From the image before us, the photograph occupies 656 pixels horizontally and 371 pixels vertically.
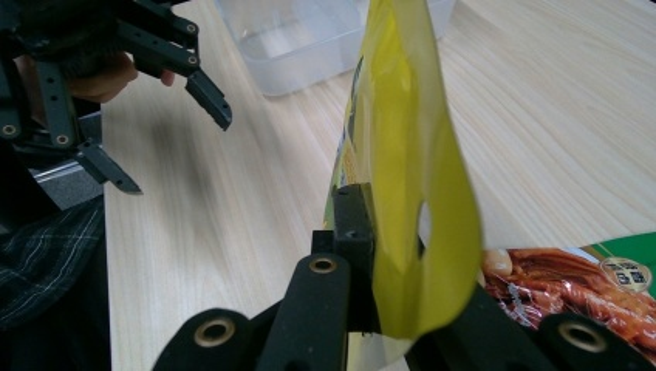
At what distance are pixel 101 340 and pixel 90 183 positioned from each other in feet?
3.349

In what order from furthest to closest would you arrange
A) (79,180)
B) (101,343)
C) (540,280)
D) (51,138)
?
1. (79,180)
2. (101,343)
3. (540,280)
4. (51,138)

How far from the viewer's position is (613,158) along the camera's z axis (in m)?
0.264

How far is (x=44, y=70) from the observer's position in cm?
18.4

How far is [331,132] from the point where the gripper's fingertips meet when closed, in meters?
0.201

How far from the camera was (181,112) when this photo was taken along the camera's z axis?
1.115ft

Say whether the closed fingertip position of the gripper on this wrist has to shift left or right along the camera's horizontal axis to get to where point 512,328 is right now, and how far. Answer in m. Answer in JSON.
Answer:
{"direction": "right", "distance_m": 0.022}

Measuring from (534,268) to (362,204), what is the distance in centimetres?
18.0

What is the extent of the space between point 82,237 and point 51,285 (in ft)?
0.159

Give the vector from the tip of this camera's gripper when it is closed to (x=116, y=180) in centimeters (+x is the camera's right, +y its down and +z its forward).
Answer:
(-12.9, -1.0, 7.9)

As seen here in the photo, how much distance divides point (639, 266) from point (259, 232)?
251 millimetres

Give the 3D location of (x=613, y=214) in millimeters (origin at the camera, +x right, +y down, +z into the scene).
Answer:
(204, 21, 238)

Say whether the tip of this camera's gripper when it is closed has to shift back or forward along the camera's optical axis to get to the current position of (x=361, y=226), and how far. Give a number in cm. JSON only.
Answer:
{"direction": "back", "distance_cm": 2.8}

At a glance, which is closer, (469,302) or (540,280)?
(469,302)

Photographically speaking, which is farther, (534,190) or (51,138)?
(534,190)

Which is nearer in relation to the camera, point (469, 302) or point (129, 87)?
point (469, 302)

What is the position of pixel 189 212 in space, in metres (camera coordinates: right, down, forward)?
(-0.111, 0.022, 0.271)

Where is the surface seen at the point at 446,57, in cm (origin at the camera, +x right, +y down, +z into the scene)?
(12.4, -13.3, 34.8)

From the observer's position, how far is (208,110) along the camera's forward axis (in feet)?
0.762

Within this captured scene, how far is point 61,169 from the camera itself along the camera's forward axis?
1162 mm

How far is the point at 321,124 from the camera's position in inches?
12.26

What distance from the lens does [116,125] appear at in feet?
1.107

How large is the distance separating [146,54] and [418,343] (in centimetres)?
22.8

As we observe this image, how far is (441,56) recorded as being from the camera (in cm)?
35.1

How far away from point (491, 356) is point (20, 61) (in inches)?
10.12

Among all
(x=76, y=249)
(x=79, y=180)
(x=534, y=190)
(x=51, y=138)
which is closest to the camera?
(x=51, y=138)

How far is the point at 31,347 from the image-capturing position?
27.6 centimetres
